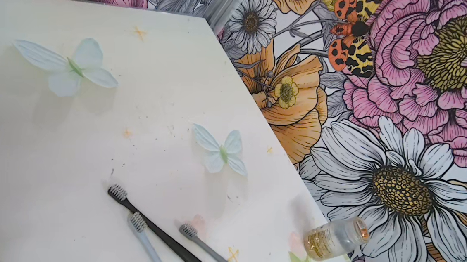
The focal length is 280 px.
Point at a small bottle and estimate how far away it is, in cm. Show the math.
Location: (341, 236)
Edges: (305, 248), (366, 228)
Apparent size = sqrt((366 - 305)^2 + (248 - 228)^2) = 64 px
Physical size: about 10.2 cm
Depth = focal length * physical size / apparent size = 280 * 10.2 / 64 = 44.6 cm
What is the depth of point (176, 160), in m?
0.402
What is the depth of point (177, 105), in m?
0.453
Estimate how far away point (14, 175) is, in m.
0.272
